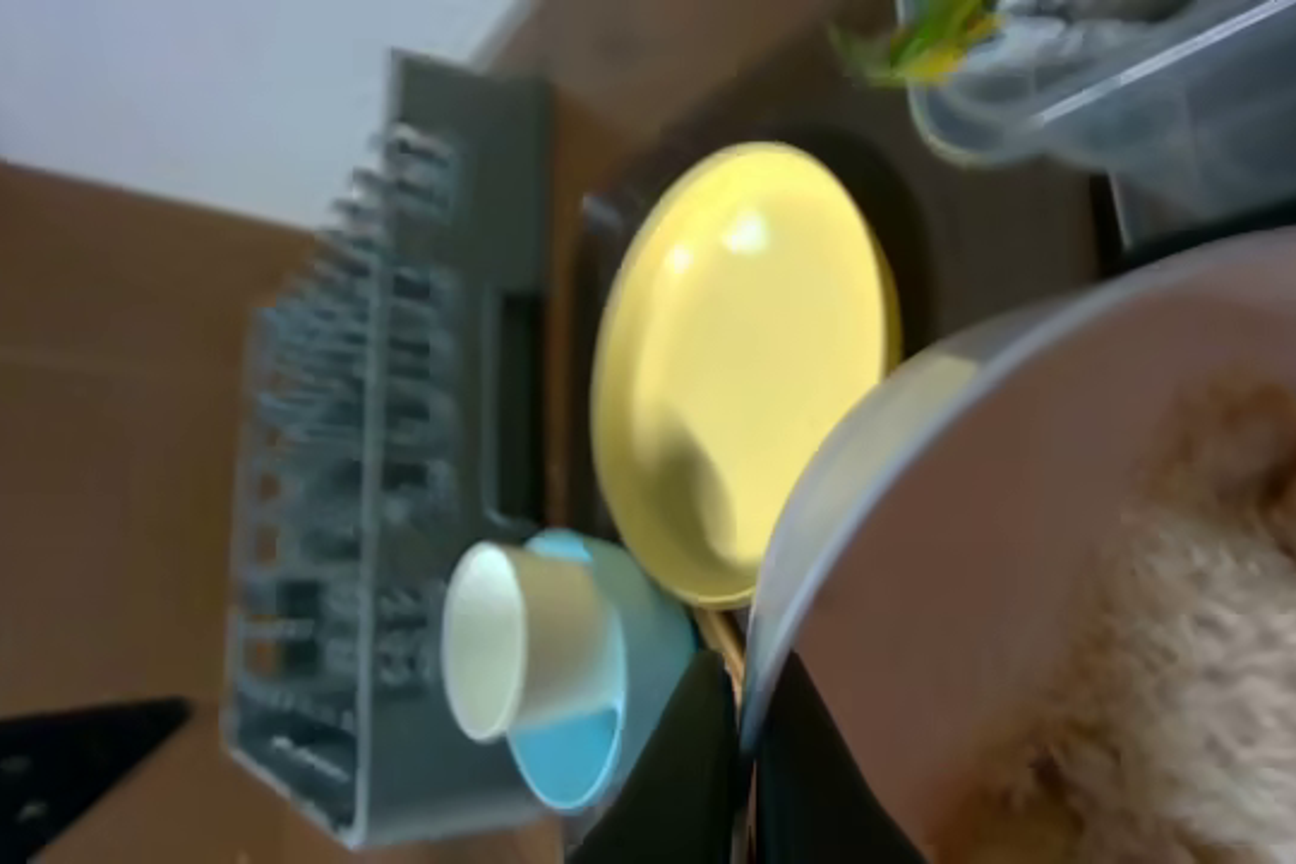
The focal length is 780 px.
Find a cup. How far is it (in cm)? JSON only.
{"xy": [531, 670], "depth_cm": 28.8}
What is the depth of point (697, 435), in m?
0.354
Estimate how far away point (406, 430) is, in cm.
44.6
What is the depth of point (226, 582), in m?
0.922
